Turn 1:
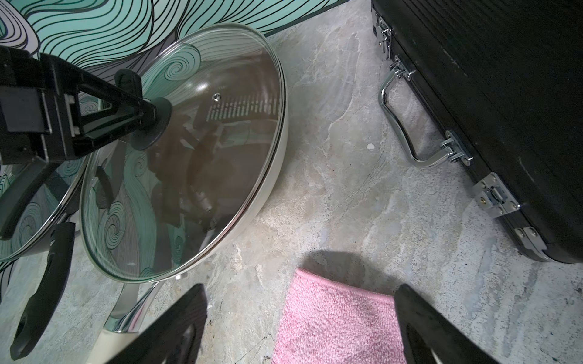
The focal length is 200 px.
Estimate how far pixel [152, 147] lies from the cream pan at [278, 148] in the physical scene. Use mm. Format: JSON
{"result_mm": 147}
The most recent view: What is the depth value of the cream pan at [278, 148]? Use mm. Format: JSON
{"result_mm": 201}
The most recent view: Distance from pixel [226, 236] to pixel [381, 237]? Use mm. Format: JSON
{"result_mm": 153}
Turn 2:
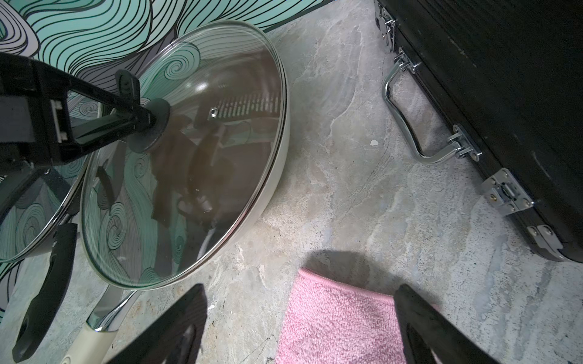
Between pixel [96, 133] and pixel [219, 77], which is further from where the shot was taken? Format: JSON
{"result": "pixel [219, 77]"}
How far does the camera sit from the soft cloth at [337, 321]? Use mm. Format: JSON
{"result_mm": 183}
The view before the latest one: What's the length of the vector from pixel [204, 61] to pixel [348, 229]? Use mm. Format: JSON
{"result_mm": 281}
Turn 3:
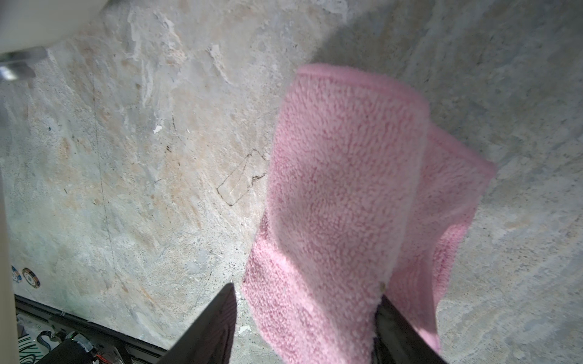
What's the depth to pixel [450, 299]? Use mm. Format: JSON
{"result_mm": 138}
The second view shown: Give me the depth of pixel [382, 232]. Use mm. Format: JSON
{"result_mm": 208}
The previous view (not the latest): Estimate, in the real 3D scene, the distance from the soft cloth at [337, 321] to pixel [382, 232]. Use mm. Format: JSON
{"result_mm": 89}
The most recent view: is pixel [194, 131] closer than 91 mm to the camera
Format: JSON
{"result": false}
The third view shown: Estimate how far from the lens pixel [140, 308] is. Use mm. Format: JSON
{"result_mm": 283}
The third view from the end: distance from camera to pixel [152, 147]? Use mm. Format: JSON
{"result_mm": 229}
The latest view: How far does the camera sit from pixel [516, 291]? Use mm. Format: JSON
{"result_mm": 124}
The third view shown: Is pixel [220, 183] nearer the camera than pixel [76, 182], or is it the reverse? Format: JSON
{"result": "pixel [220, 183]"}
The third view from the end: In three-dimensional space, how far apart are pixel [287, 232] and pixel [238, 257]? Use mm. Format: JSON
{"result_mm": 73}
